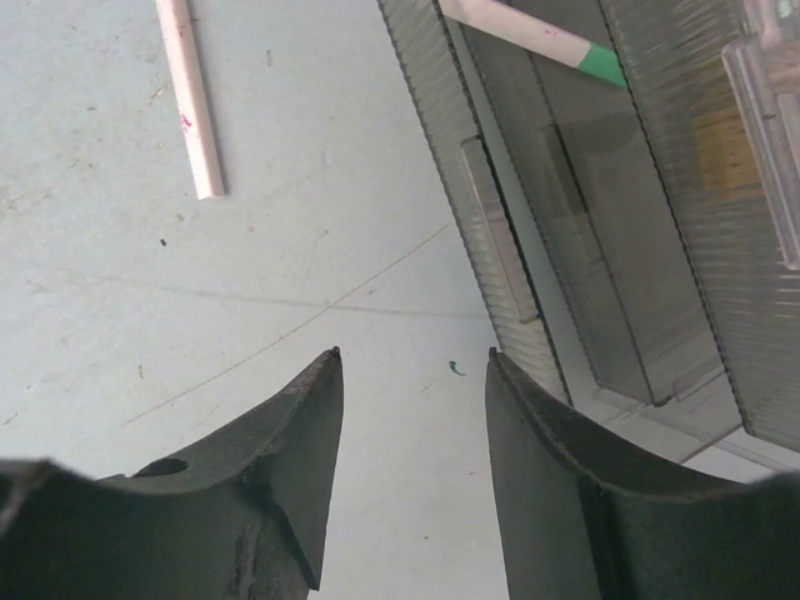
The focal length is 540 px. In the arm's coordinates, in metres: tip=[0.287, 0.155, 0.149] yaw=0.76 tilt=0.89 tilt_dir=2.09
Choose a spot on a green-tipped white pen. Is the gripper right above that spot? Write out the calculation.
Green-tipped white pen: at (560, 44)
Going straight down, the gripper lands at: (338, 322)
Error right in the picture ≈ 0.086 m
Error up in the picture ≈ 0.125 m
Picture right, in the arm's axes = (cos(yaw), sin(yaw)) = (cos(0.76), sin(0.76)) = (0.725, 0.689)
Picture up, in the arm's axes = (-sin(yaw), cos(yaw)) = (-0.689, 0.725)
Move = error right × picture right + error up × picture up = 0.086 × (0.725, 0.689) + 0.125 × (-0.689, 0.725) = (-0.024, 0.150) m
Goal = tip + move = (0.287, 0.155) + (-0.024, 0.150) = (0.263, 0.305) m
Length of the move = √((-0.024)² + 0.150²) = 0.152 m
Lined up (within 0.02 m)? 0.152 ≥ 0.02, so no
